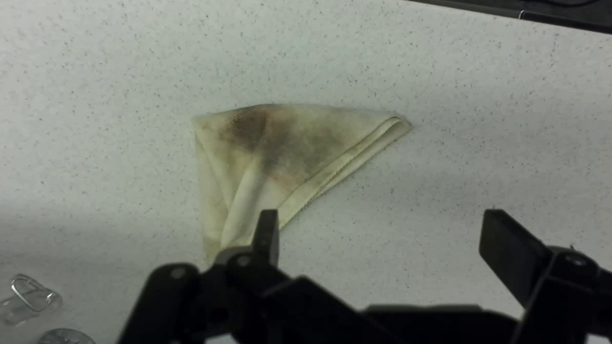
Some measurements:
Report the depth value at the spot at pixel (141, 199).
~396 mm
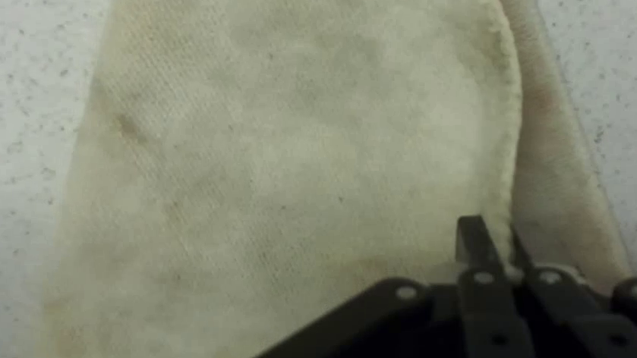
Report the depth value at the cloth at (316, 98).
~203 mm
